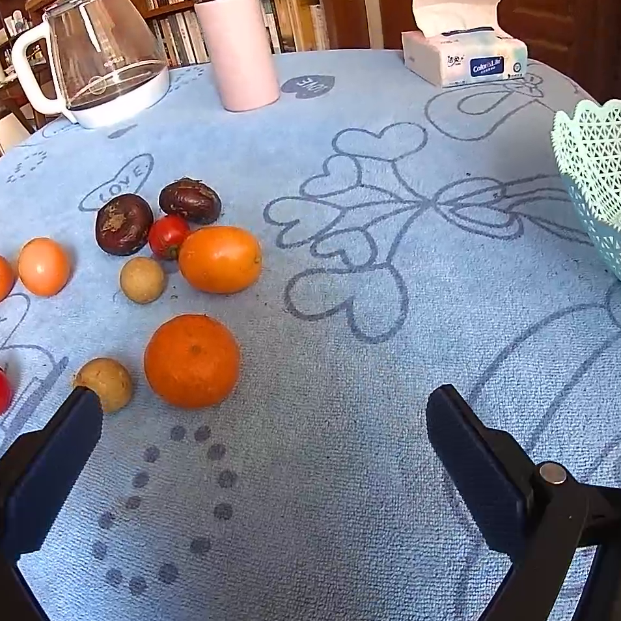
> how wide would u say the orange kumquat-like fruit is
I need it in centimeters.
4.2 cm
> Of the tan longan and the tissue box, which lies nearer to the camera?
The tan longan
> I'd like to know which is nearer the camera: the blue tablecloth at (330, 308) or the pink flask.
The blue tablecloth
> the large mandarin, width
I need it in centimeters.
3.9 cm
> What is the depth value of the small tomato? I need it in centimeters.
22.9 cm
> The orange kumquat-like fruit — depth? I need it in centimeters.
19.1 cm
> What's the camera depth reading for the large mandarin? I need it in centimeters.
14.8 cm
